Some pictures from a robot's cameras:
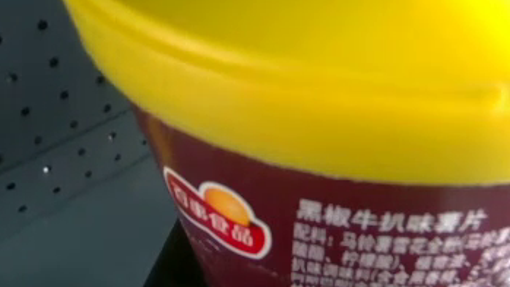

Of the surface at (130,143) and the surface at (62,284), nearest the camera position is the surface at (62,284).
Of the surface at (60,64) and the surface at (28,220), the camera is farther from the surface at (28,220).
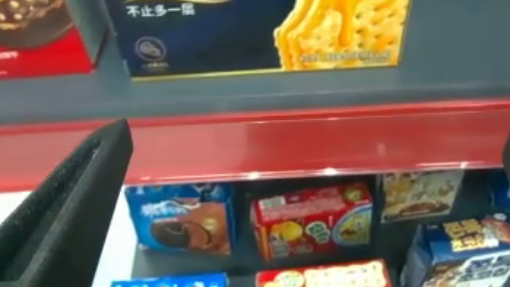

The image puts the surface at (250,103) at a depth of 27.6 centimetres.
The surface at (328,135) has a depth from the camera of 27.3 centimetres.
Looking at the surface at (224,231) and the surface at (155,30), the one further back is the surface at (224,231).
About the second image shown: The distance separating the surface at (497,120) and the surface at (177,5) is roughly 18.6 centimetres.
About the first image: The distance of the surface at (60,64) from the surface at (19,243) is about 13.0 centimetres.
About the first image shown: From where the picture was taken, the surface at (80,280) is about 32.0 centimetres away.
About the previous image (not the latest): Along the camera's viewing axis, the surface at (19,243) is 33.5 centimetres out.
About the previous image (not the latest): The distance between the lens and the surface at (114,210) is 35.9 centimetres.
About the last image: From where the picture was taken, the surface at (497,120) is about 27.2 centimetres away.
